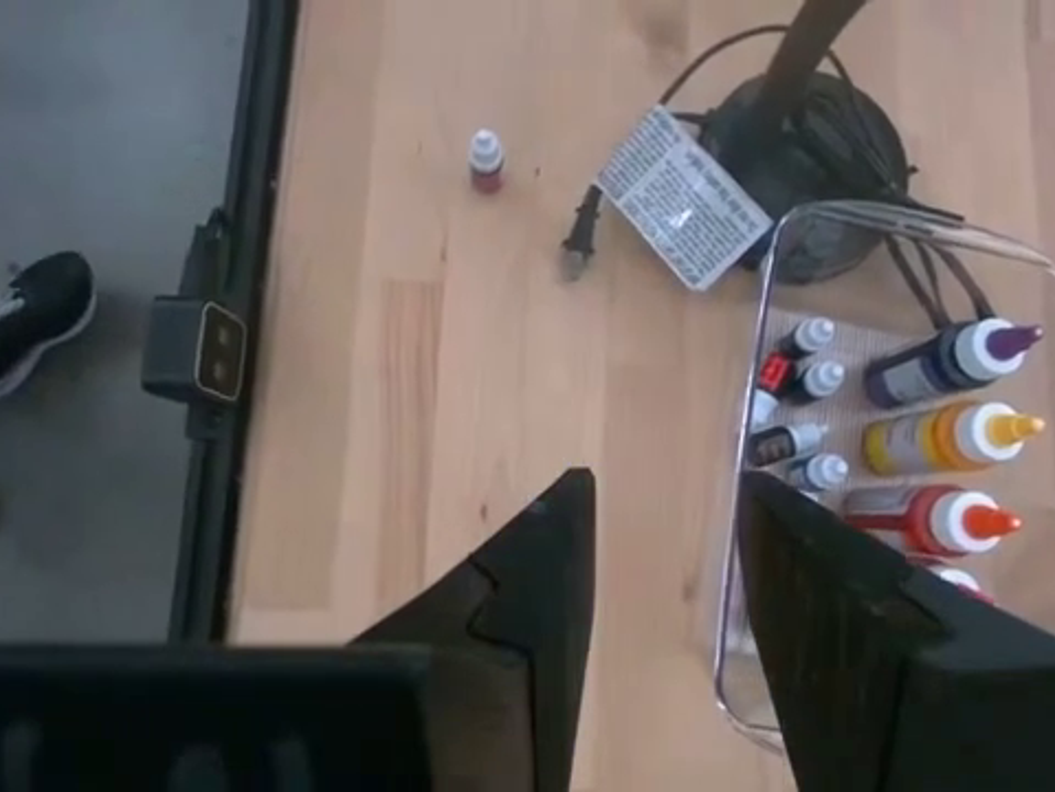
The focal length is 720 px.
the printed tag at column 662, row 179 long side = 8.9 centimetres
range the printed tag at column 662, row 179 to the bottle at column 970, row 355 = 18.4 centimetres
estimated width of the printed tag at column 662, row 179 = 5.6 centimetres
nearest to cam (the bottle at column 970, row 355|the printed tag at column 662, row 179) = the bottle
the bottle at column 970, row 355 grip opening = 3.1 centimetres
